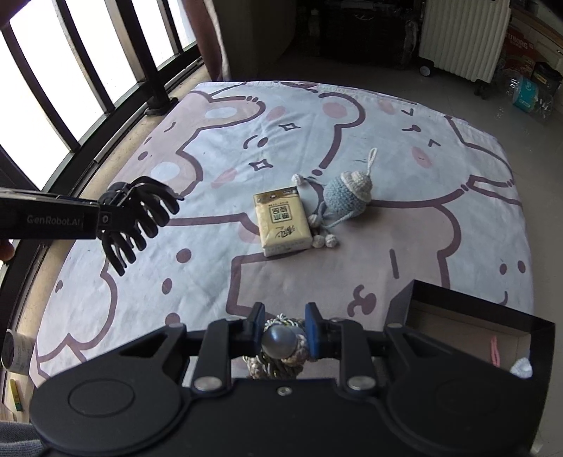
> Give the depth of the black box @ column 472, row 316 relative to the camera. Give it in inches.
8.7
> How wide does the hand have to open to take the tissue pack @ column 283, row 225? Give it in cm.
5.4
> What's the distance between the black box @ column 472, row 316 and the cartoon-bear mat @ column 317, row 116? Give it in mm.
391
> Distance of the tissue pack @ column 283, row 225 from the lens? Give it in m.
0.288
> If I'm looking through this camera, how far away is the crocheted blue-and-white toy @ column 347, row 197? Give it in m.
0.282
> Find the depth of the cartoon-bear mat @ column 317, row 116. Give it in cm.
42.2
